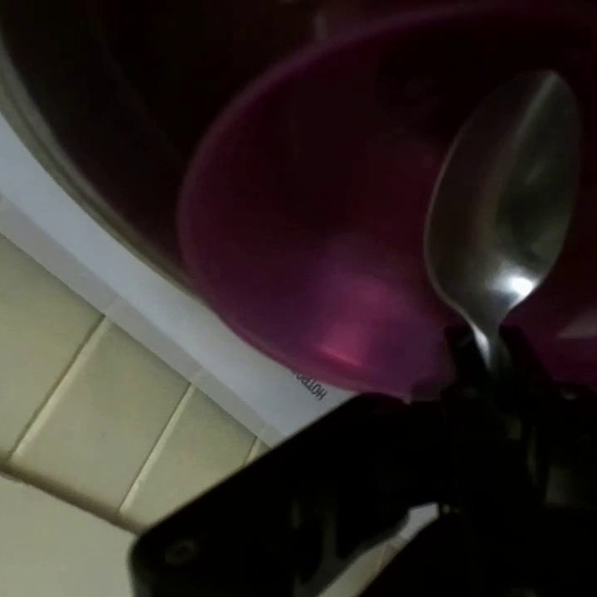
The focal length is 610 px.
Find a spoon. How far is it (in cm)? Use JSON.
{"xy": [507, 191], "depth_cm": 14.8}
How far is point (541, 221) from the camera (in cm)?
15.1
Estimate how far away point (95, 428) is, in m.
0.345
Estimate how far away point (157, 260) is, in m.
0.184
